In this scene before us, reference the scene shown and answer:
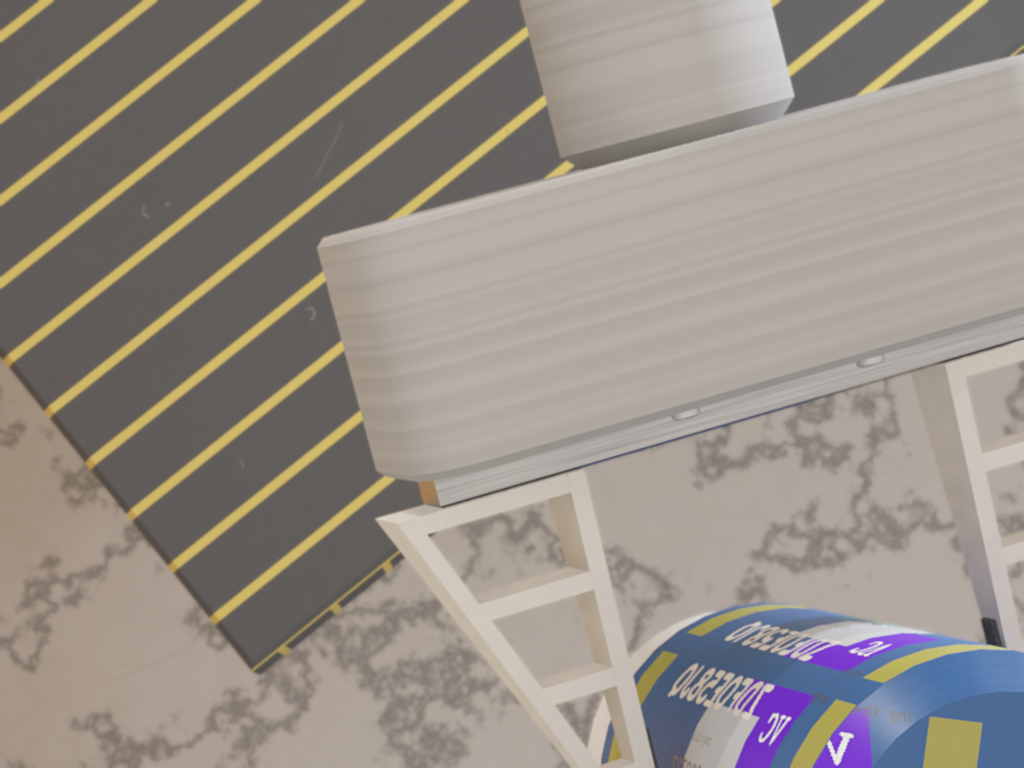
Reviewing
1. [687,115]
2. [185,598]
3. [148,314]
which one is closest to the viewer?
[687,115]

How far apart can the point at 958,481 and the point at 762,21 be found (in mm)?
90

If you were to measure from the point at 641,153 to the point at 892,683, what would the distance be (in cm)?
10.0

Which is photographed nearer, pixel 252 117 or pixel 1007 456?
pixel 1007 456

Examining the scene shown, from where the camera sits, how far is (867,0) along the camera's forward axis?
2.836 feet

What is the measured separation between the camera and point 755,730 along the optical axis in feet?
1.696

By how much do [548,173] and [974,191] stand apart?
0.336 metres

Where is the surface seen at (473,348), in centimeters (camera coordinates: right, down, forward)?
(-0.6, -0.6, 50.8)

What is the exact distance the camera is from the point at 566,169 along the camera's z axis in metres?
0.859

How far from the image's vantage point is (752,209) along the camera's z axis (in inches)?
20.49

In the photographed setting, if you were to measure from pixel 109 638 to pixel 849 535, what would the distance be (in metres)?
0.389

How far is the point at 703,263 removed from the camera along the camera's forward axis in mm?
518

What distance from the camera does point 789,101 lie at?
53.7cm

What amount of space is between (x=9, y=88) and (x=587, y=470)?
813mm

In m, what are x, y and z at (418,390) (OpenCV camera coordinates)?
(-0.015, 0.001, 0.510)

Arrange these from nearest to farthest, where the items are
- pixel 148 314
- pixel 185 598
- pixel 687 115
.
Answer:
pixel 687 115 → pixel 148 314 → pixel 185 598

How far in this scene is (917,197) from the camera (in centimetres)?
52.8

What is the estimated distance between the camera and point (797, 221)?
52.3 cm

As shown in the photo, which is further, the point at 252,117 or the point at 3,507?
the point at 3,507

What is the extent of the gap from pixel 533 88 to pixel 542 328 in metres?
0.358

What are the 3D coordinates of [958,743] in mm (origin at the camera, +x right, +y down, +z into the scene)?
(69, 56, 486)

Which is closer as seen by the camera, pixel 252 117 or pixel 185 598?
pixel 252 117

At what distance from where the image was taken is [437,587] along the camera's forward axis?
0.531 metres
